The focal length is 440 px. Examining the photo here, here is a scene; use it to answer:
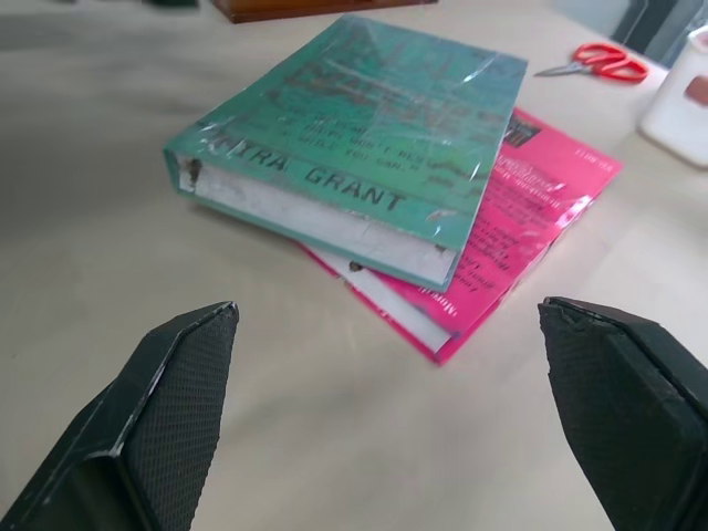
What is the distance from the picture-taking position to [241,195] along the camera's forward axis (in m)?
0.232

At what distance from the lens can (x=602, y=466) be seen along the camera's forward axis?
7.4 cm

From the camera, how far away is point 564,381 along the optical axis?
89mm

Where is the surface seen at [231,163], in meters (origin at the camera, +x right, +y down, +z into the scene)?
(-0.061, -0.053, 0.228)

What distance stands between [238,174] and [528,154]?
20.2 cm

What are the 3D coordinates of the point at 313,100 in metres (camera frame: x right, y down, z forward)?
(-0.022, -0.105, 0.276)

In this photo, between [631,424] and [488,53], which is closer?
[631,424]

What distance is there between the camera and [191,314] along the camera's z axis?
3.44 inches

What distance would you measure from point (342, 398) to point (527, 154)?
0.707 ft

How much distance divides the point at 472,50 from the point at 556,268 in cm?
18.9

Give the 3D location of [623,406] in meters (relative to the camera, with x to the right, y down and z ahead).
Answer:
(0.044, 0.022, 0.069)

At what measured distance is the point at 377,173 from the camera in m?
0.233

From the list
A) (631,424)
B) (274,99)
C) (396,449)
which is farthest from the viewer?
(274,99)

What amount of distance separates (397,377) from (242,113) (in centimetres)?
17.6

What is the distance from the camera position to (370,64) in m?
0.316

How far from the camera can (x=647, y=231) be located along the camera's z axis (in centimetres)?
31.3

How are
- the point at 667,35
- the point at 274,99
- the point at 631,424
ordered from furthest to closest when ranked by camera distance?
the point at 667,35, the point at 274,99, the point at 631,424

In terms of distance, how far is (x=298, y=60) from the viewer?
31.0cm

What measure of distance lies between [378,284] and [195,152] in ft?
0.398

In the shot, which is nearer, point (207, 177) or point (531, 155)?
point (207, 177)

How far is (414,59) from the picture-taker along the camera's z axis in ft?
1.071

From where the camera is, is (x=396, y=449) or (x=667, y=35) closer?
(x=396, y=449)

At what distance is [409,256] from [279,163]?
85 mm
